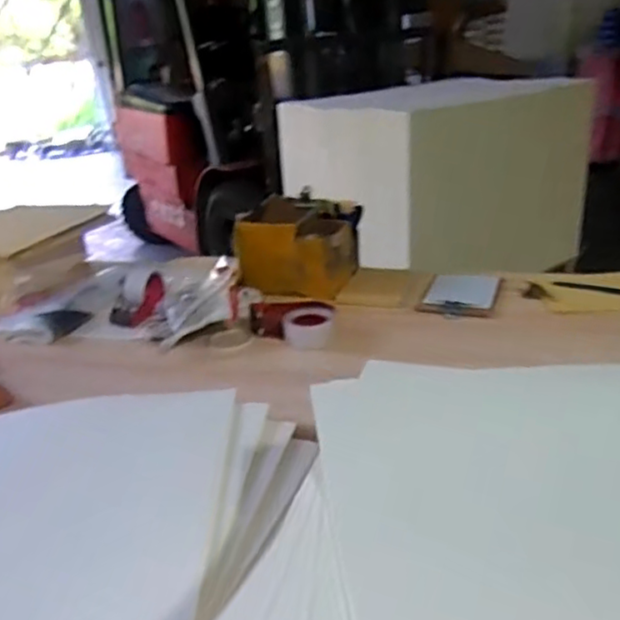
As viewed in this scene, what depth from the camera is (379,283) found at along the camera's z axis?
4.630 feet

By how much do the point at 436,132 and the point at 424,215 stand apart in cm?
25.9

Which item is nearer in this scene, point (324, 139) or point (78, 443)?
point (78, 443)

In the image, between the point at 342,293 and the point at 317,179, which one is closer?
the point at 342,293

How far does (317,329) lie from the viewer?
1.159 meters

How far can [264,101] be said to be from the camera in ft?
9.305

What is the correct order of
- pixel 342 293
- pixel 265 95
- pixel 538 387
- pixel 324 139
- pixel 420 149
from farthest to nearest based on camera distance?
pixel 265 95, pixel 324 139, pixel 420 149, pixel 342 293, pixel 538 387

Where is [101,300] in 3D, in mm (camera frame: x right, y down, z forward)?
(-430, -20, 1356)

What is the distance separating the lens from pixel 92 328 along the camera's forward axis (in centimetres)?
127.7

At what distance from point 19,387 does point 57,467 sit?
1.206ft

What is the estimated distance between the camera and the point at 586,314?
3.948 feet

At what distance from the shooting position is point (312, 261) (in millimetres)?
1327

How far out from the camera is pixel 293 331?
1.164 m

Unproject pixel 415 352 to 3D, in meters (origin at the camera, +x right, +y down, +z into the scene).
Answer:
(0.177, 0.072, 1.103)

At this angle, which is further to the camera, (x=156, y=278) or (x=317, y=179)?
(x=317, y=179)

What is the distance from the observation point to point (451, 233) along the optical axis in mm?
2066

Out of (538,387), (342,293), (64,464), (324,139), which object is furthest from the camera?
(324,139)

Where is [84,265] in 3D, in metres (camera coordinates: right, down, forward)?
(-0.579, -0.114, 1.693)

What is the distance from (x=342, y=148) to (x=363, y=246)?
0.367m

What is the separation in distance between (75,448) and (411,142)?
5.205ft

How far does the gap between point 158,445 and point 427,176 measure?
148.9 cm

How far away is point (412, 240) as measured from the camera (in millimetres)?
2179

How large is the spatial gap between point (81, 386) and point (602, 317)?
919 mm
